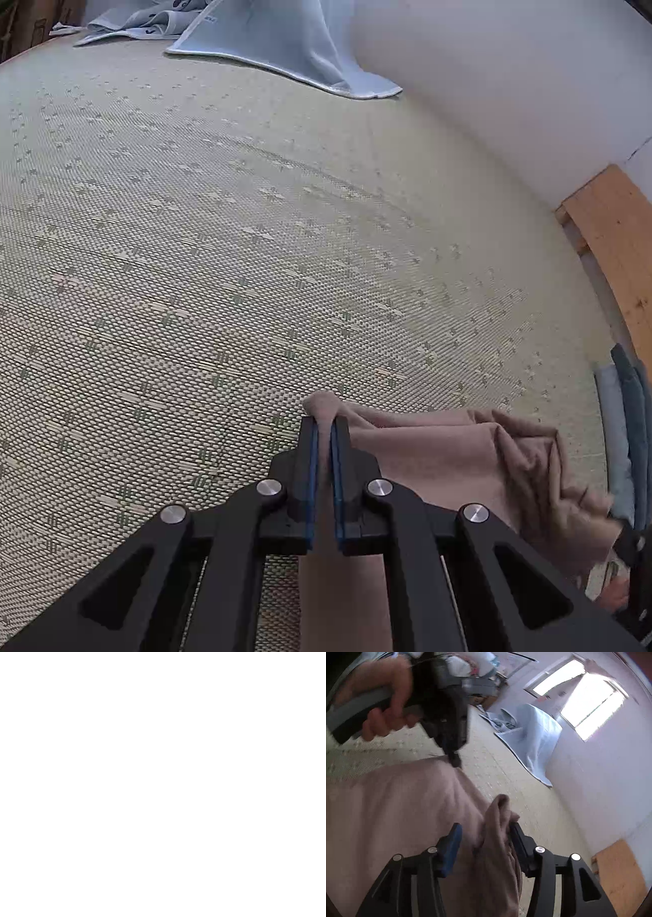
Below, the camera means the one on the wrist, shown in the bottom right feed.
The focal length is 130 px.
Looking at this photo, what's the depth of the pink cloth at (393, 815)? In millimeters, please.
~105 millimeters

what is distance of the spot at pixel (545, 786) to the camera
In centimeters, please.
~77.5 centimeters

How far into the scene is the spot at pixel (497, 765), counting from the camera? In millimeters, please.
~408 millimeters

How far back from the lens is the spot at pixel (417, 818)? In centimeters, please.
~12.3 centimeters

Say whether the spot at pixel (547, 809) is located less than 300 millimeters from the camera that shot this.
no

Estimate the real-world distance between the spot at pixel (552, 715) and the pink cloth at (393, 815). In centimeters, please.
~135.3 centimeters

